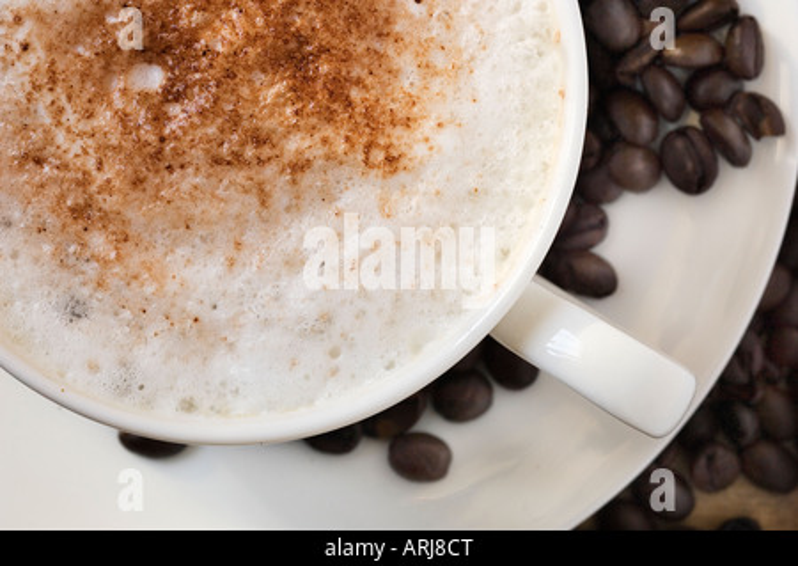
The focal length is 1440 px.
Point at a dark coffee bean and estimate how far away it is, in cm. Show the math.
Location: (694, 52)
Edges: (660, 55), (722, 48)
Apparent size = sqrt((722 - 660)^2 + (55 - 48)^2) = 62 px
Actual size: about 1.1 cm
Distance = focal length * actual size / apparent size = 1440 * 1.1 / 62 = 25.5 cm
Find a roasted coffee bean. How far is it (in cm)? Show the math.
Location: (688, 160)
Edges: (676, 130), (703, 192)
Apparent size = sqrt((703 - 676)^2 + (192 - 130)^2) = 68 px
Actual size: about 1.2 cm
Distance = focal length * actual size / apparent size = 1440 * 1.2 / 68 = 25.4 cm
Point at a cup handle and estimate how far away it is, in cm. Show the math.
Location: (596, 359)
Edges: (513, 307), (685, 412)
Apparent size = sqrt((685 - 513)^2 + (412 - 307)^2) = 202 px
Actual size: about 3.1 cm
Distance = focal length * actual size / apparent size = 1440 * 3.1 / 202 = 22.1 cm
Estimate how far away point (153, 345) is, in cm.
21.7
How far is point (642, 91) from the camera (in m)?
0.262
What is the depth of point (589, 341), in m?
0.221
